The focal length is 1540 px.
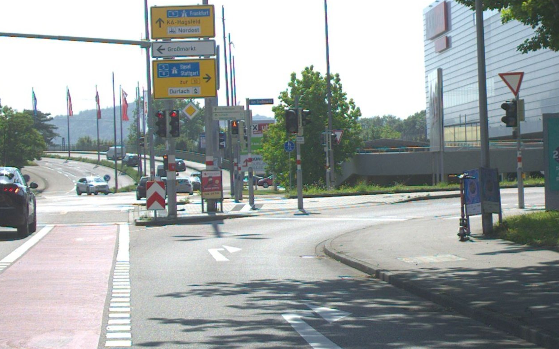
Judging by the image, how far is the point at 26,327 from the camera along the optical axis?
1503 cm

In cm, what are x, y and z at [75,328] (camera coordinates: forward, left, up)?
(1501, 199, -148)

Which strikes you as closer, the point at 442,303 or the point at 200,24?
the point at 442,303

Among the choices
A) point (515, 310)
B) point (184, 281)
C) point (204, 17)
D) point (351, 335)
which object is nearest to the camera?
point (351, 335)

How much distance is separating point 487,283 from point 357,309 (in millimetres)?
2639

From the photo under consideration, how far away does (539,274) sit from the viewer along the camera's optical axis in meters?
20.2

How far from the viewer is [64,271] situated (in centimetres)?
2361

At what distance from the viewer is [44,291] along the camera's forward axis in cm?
1950

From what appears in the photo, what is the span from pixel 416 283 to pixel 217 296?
293cm

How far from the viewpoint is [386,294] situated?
19007 millimetres

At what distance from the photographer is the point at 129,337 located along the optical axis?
1410 centimetres

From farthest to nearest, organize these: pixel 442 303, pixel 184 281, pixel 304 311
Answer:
pixel 184 281, pixel 442 303, pixel 304 311

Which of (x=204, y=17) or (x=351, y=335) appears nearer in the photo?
(x=351, y=335)

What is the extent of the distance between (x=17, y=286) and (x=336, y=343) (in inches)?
322

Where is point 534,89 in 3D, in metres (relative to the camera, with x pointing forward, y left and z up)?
(42.74, -7.10, 2.37)

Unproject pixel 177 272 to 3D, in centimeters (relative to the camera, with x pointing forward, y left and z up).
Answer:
(2352, 156, -148)

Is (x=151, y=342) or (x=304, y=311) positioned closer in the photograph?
(x=151, y=342)

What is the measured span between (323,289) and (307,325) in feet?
15.2

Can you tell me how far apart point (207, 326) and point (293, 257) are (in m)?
11.9

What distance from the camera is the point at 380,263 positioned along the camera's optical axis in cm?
2378

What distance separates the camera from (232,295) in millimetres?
19047

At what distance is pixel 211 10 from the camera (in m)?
46.8

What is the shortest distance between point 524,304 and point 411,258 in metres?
8.32
